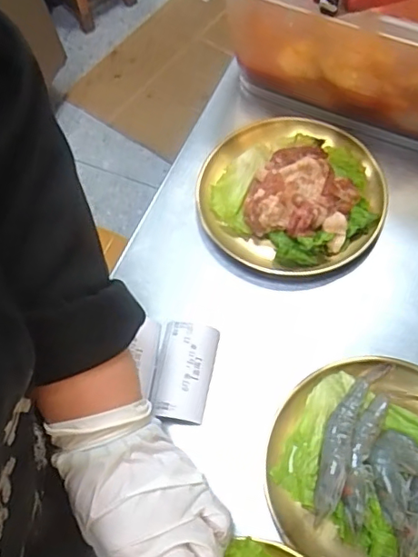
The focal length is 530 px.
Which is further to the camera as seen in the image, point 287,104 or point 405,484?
point 287,104

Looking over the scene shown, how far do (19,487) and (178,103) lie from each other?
1.484 meters

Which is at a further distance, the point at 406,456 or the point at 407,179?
the point at 407,179

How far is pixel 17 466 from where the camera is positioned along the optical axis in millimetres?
259

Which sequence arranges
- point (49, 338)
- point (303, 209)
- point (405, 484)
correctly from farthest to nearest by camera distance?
point (303, 209) → point (405, 484) → point (49, 338)

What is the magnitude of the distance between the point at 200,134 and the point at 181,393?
269 mm

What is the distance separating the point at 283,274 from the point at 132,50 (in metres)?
1.470

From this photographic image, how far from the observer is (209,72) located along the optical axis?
5.441ft

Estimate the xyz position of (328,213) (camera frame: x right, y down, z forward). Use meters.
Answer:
(0.104, -0.054, 0.457)

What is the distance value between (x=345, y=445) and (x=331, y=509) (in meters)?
0.046

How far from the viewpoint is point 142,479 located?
32.2 centimetres

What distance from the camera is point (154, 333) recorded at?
1.457 feet

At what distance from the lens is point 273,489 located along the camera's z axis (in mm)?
373

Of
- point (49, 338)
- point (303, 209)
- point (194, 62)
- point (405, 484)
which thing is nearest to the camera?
point (49, 338)

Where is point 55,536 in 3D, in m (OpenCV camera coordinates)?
(-0.106, 0.181, 0.366)

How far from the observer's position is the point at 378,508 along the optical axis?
13.87 inches

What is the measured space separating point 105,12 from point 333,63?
1.537m

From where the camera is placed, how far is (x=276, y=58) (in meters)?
0.509

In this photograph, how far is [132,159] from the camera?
1.560m

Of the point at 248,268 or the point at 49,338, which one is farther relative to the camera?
the point at 248,268

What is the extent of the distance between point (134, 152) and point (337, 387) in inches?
50.87

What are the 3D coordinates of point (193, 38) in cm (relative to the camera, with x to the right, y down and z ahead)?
(-3.9, -71.6, 170.7)

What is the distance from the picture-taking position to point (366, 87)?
18.83 inches
